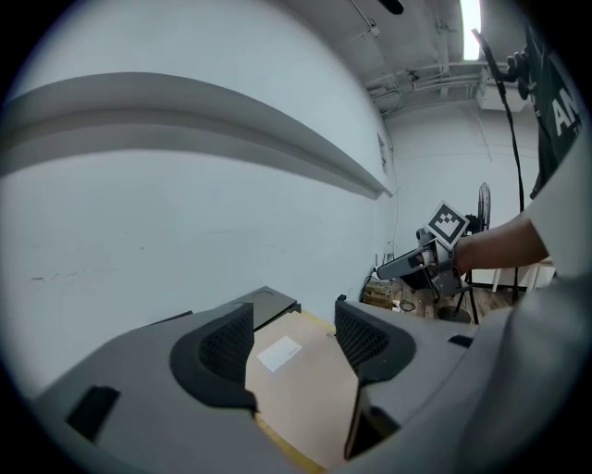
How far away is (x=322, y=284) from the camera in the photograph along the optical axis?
0.912 m

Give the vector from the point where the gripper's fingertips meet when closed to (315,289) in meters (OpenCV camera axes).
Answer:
(0.119, 0.293, 0.756)

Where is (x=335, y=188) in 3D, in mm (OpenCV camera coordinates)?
(280, -343, 954)

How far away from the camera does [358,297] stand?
1.465 metres

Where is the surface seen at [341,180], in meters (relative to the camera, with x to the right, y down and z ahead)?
(0.355, -0.437, 1.019)

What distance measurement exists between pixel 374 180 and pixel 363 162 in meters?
0.451

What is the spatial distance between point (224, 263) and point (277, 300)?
0.237 m

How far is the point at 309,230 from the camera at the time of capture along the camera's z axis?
785mm

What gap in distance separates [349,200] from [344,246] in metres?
0.393

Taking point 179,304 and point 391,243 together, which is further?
point 391,243

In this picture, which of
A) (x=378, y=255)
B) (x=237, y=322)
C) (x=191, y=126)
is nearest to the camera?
(x=237, y=322)

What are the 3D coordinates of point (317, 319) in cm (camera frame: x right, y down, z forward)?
(7.4, 29.0, 43.7)

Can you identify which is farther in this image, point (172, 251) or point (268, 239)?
point (268, 239)

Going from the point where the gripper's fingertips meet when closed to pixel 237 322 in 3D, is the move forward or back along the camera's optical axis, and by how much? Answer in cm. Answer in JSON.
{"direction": "back", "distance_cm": 4.2}

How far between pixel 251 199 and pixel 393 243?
8.033 ft

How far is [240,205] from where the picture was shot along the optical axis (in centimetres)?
50.2

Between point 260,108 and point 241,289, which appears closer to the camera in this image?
point 260,108

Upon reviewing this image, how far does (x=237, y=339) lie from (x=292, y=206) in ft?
2.142

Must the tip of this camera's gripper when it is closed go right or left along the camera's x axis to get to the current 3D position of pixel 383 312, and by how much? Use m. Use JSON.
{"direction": "right", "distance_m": 0.041}

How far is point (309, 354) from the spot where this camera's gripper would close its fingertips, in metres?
0.255

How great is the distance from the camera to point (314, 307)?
0.875 m

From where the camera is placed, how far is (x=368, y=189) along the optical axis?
58.00 inches

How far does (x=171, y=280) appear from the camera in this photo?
1.141 feet

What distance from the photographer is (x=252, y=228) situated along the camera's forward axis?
547 millimetres

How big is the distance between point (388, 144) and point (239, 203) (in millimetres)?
2646

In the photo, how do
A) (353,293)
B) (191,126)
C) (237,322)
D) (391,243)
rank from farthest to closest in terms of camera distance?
(391,243), (353,293), (191,126), (237,322)

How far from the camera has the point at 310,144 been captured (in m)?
0.647
